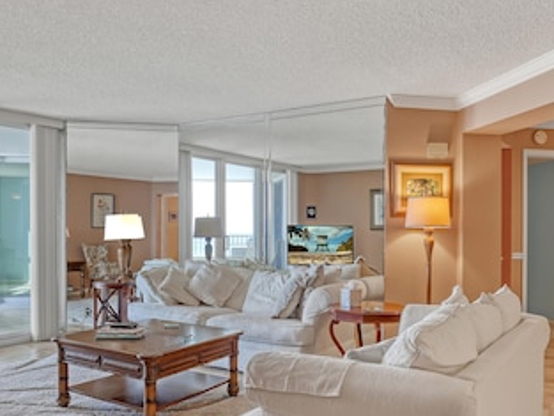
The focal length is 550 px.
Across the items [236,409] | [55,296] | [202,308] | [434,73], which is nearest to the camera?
[236,409]

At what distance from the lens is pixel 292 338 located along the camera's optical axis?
429 cm

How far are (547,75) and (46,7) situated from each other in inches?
129

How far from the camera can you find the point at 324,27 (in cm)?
331

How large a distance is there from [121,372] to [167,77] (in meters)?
2.32

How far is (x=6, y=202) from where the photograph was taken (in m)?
5.82

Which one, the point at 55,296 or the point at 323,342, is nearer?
the point at 323,342

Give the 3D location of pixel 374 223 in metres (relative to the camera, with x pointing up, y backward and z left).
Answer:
(-0.16, -5.17, -0.92)

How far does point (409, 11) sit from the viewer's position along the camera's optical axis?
3068 mm

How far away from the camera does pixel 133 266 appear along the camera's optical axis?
6.85 meters

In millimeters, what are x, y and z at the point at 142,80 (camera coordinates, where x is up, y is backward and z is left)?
(1030, -4523, 1097)

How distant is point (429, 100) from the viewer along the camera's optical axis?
16.5 feet

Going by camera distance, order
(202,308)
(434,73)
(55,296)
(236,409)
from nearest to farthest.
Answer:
(236,409), (434,73), (202,308), (55,296)

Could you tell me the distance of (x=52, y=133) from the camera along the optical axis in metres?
6.07

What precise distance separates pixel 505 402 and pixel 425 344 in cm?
54

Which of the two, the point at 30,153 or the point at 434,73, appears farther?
the point at 30,153

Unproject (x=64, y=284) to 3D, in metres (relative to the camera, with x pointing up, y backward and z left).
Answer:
(-0.85, -6.02, 2.34)

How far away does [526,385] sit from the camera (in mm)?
2462

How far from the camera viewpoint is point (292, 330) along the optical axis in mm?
4317

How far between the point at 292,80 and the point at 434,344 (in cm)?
310

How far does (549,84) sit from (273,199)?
9.17 feet

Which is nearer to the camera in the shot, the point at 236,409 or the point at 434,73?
the point at 236,409

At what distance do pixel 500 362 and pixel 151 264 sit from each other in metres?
4.44
